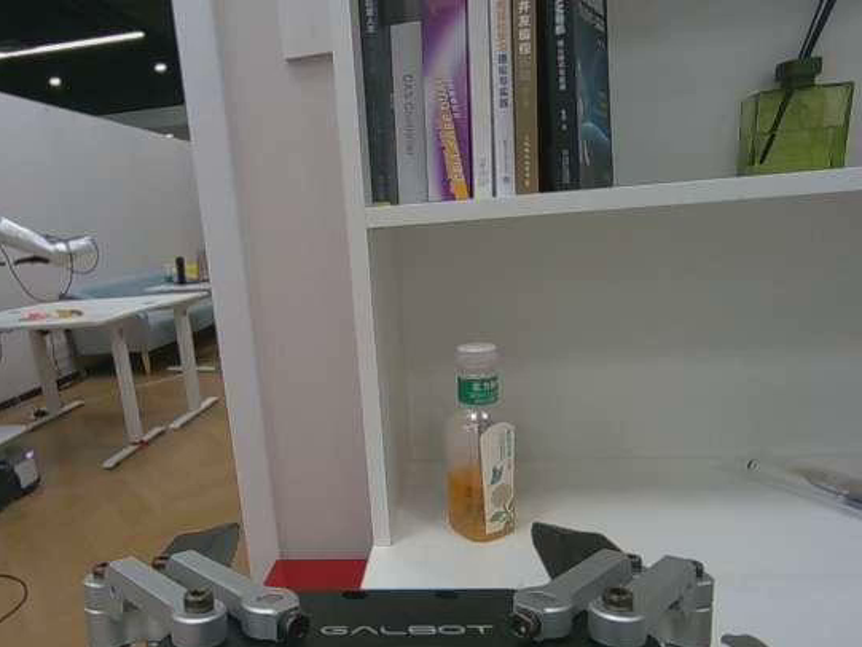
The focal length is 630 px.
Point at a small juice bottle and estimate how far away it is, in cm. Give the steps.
Position in the image: (477, 439)
Edge pixels: (480, 343), (480, 541)
Span in pixels = 541 - 343 = 198 px
True span ~ 20.1 cm
Depth = focal length * true span / span in pixels = 630 * 20.1 / 198 = 64.0 cm
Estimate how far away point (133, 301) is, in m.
3.57
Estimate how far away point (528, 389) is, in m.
0.81
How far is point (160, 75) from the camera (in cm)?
589.3
